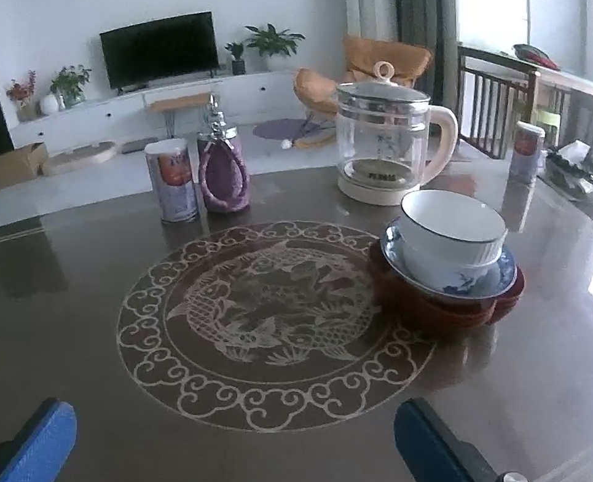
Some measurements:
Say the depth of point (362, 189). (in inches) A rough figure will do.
I'd estimate 24 in.
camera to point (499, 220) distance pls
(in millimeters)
360 mm or so.
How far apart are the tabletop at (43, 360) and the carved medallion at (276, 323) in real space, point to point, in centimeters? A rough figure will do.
About 27 cm apart.
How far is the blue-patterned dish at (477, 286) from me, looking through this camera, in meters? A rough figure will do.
I'd say 0.35 m.
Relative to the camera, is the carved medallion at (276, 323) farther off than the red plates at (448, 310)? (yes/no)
yes
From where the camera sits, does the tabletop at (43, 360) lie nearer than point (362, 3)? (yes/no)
yes
